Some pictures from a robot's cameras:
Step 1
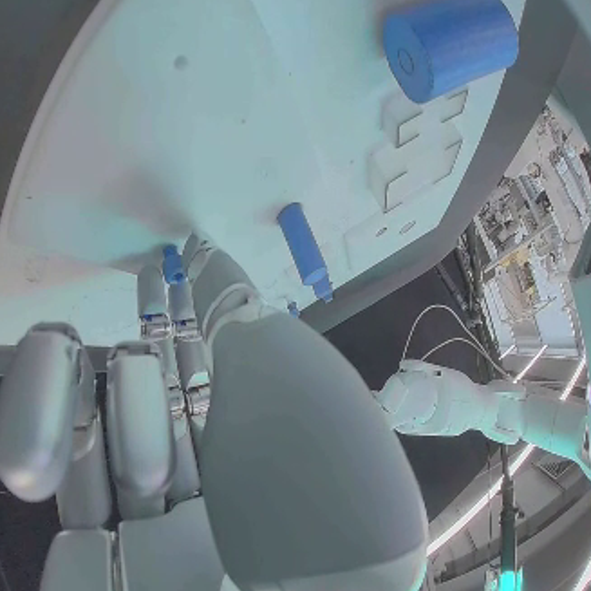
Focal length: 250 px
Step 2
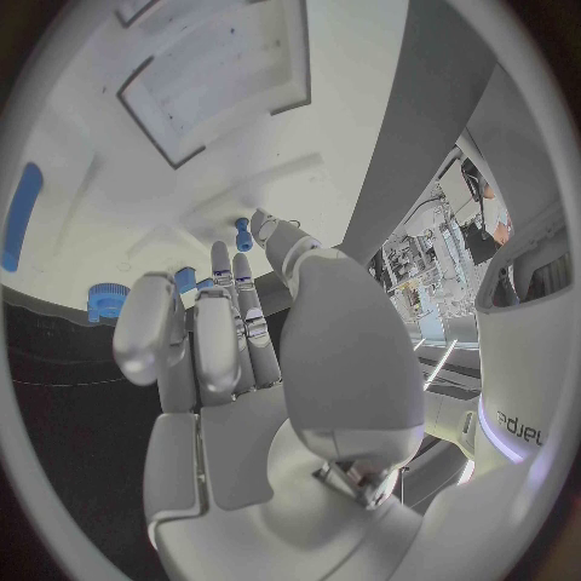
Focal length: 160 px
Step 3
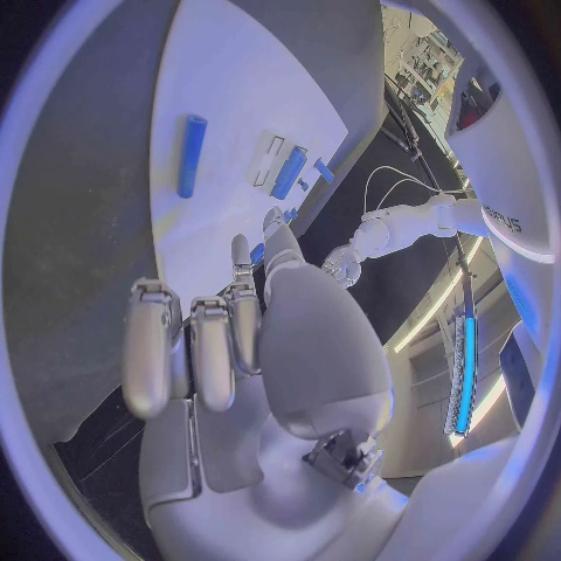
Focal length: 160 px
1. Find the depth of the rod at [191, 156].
It's roughly 3.4 inches from the lens.
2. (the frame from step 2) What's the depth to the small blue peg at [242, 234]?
4.7 inches from the camera.
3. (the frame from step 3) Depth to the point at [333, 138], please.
It's 10.1 inches away.
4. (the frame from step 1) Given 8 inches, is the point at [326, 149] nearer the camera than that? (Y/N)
Y
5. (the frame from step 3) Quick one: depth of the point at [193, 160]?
The point at [193, 160] sits about 3.5 inches away.
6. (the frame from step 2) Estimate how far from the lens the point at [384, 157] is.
Roughly 4.5 inches.
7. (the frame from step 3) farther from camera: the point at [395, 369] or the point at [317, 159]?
My answer is the point at [395, 369].
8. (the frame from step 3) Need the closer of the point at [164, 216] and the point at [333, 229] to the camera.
Looks like the point at [164, 216].
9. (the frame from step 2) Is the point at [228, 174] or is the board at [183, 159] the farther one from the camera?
I think the point at [228, 174].
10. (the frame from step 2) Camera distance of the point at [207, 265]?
6.5 inches from the camera.
